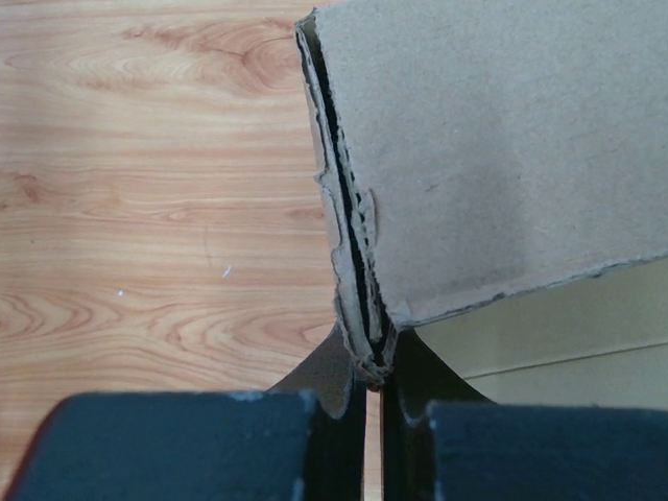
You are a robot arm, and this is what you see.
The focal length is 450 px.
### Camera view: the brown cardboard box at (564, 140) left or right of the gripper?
Right.

